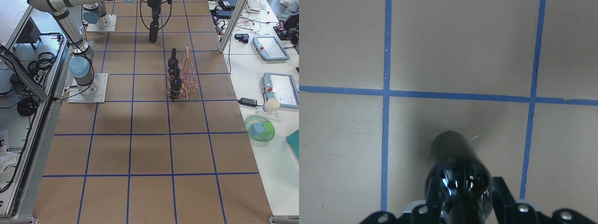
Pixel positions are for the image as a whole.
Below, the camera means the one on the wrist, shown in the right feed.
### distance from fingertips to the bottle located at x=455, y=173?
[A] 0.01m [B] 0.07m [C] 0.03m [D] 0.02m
[C] 0.03m

